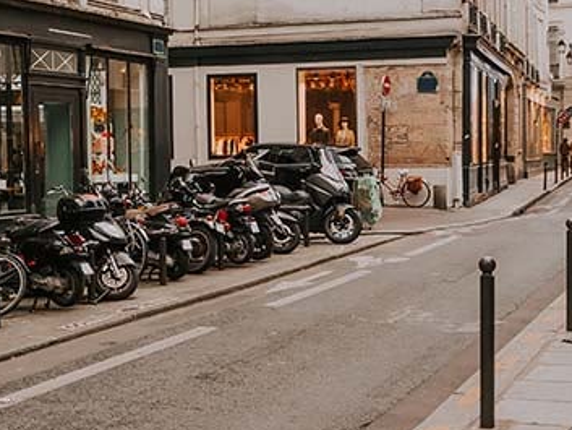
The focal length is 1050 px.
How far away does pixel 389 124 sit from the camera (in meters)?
26.2

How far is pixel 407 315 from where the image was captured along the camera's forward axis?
1064cm

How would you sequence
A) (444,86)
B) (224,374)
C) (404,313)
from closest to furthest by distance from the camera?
(224,374), (404,313), (444,86)

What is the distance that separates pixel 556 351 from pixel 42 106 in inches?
442

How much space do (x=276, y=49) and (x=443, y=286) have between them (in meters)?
15.9

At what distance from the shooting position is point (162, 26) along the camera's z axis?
813 inches

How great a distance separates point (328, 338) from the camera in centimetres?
954

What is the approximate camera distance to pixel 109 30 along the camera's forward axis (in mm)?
19075

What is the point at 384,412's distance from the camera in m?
7.06

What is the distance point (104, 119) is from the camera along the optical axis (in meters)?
19.1

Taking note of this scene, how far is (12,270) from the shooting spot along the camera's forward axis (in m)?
11.0

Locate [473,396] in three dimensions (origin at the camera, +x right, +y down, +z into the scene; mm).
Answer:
(1271, 1223, 7159)

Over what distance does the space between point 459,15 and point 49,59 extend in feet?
38.7

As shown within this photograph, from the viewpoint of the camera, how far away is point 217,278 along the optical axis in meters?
13.4

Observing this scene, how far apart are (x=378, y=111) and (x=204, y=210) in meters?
12.8

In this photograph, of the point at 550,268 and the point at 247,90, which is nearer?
the point at 550,268

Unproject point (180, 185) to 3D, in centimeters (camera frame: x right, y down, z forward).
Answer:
(-148, -42, 1496)

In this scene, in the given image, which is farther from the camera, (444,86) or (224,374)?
(444,86)

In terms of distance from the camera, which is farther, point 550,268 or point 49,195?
point 49,195

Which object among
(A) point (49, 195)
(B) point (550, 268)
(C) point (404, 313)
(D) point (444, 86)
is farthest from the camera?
(D) point (444, 86)

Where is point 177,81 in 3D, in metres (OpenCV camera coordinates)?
(-2.95, -3.62, 28.75)

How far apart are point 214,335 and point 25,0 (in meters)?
8.75

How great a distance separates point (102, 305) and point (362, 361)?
3805 mm
